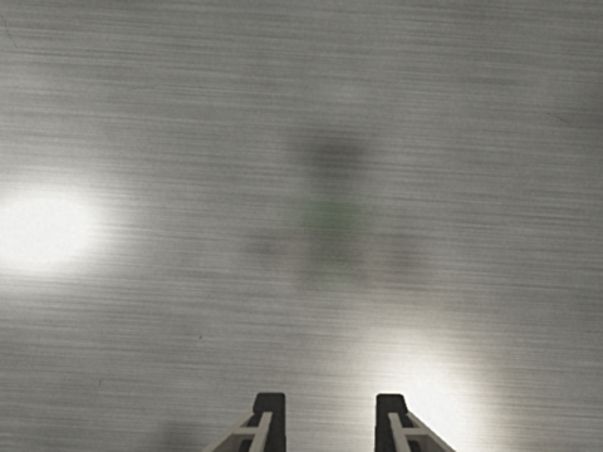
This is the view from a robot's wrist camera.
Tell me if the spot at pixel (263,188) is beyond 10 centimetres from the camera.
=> Yes.
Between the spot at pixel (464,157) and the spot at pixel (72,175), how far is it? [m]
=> ~0.150 metres
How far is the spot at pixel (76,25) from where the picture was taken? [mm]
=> 152 millimetres.
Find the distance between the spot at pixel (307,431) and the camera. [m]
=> Close to 0.172 metres.
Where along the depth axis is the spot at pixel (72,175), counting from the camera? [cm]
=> I'd estimate 16.2 centimetres.
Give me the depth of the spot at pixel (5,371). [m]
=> Roughly 0.179 metres.
